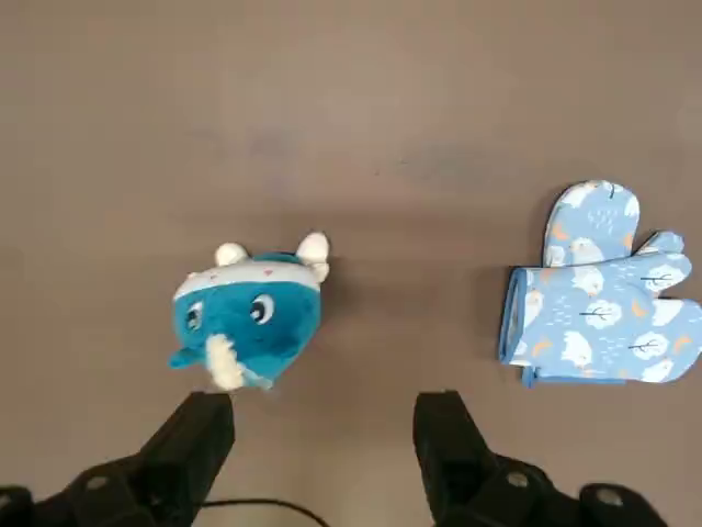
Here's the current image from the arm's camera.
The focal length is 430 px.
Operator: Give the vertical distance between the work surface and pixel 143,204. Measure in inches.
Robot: 0.0
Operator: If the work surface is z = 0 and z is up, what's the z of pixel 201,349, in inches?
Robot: 7.4
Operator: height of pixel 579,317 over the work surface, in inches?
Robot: 1.5
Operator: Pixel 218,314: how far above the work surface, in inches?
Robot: 7.0
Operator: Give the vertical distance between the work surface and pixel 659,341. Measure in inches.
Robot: 1.3
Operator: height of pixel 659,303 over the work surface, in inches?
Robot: 0.9
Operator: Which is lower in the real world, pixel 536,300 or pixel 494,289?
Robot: pixel 494,289
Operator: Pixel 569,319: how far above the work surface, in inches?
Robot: 1.5
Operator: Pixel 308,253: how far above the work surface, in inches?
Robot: 1.1
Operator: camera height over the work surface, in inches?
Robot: 20.2
